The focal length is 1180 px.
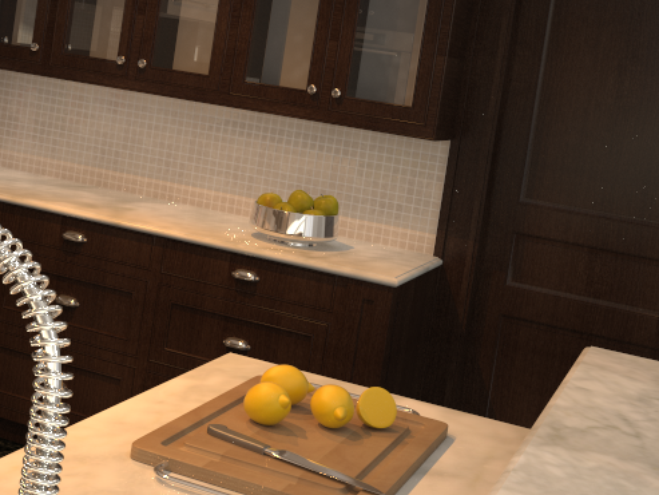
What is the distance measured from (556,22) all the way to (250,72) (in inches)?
43.9

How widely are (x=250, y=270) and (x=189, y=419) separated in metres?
1.97

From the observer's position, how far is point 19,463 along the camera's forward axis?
1753 millimetres

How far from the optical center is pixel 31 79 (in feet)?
16.0

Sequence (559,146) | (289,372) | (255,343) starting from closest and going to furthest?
(289,372) → (255,343) → (559,146)

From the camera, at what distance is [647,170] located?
422cm

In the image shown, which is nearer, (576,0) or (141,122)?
(576,0)

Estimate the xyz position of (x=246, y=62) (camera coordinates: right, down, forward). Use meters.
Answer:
(-0.30, -0.67, 4.23)

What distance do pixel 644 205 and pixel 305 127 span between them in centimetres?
125

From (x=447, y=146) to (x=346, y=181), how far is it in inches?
15.9

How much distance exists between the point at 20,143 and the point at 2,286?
2.80 ft

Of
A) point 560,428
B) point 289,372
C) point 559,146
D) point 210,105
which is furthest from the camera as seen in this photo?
point 210,105

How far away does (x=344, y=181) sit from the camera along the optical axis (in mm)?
4473

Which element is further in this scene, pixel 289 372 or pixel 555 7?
pixel 555 7

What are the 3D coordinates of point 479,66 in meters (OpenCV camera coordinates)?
(0.54, -0.65, 4.26)

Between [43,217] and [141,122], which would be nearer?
[43,217]

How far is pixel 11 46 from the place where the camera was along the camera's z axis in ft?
14.9

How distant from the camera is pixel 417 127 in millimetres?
4058

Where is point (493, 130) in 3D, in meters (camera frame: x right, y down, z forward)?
(0.59, -0.42, 4.28)

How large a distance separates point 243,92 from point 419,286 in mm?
927

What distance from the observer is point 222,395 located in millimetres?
2182

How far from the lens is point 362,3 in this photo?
407cm

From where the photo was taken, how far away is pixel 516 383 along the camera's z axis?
4.45 m
